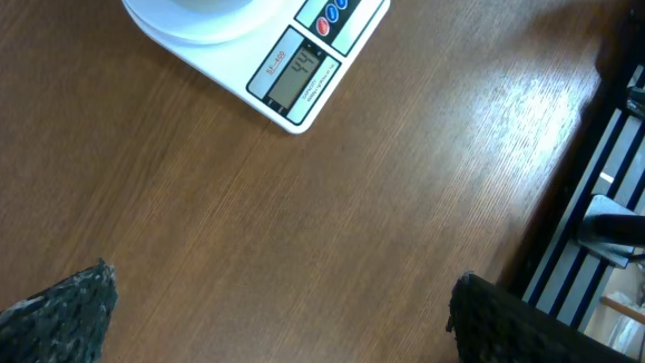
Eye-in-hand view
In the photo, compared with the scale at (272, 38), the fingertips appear lower.
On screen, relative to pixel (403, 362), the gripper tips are higher.
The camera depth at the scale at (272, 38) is 12.0 inches.
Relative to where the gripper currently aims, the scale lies 0.6 inches to the left and 1.3 inches up.
